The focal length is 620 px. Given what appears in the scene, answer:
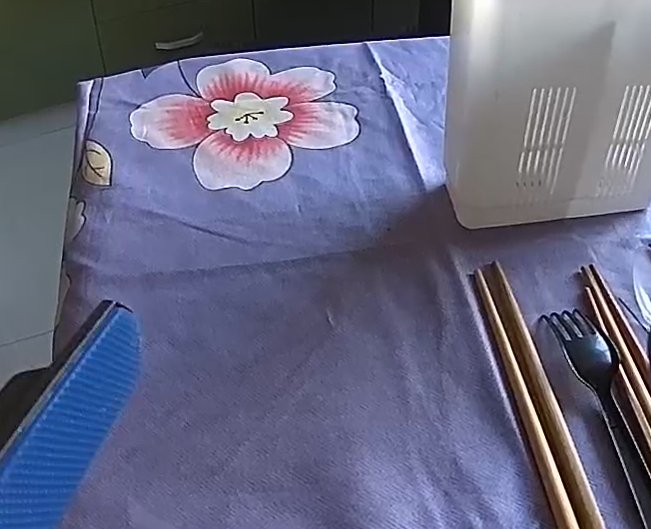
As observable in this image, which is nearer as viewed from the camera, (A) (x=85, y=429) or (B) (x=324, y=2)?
(A) (x=85, y=429)

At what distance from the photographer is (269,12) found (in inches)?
67.18

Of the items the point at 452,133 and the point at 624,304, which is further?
the point at 452,133

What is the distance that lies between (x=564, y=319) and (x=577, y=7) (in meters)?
0.154

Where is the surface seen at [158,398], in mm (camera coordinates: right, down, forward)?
(-78, 65, 277)

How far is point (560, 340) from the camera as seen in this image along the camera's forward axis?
11.10 inches

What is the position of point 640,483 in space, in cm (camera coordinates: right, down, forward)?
(13.0, 10.2, 23.0)

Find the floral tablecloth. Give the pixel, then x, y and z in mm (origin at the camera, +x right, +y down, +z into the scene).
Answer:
(299, 381), at (-13, 55, 283)

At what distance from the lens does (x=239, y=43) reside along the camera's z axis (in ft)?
5.733

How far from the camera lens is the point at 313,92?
18.09 inches

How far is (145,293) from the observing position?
323 millimetres

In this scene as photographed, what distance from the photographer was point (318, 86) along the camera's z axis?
46.4 cm

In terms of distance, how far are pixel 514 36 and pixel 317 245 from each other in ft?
0.515

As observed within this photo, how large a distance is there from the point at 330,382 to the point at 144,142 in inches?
9.33

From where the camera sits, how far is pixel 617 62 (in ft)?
0.869

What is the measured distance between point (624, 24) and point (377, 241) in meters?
0.176

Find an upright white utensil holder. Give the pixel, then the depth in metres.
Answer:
(578,82), 0.273 metres

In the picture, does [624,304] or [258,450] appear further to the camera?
[624,304]

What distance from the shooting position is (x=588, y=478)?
9.33 inches
